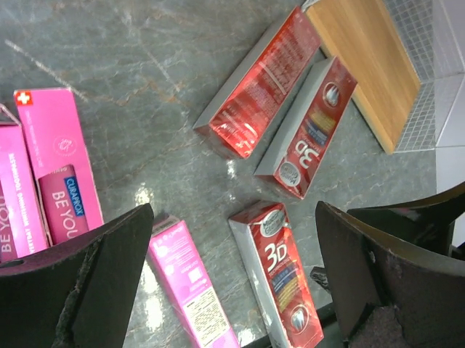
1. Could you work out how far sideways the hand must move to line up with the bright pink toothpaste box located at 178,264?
The left/right displacement of the bright pink toothpaste box located at 178,264 relative to the tool tip is 2.1 in to the left.
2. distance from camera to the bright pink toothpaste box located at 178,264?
The estimated depth of the bright pink toothpaste box located at 178,264 from the camera is 10.4 in.
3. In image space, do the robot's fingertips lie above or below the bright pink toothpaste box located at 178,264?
The robot's fingertips appear above the bright pink toothpaste box located at 178,264 in the photo.
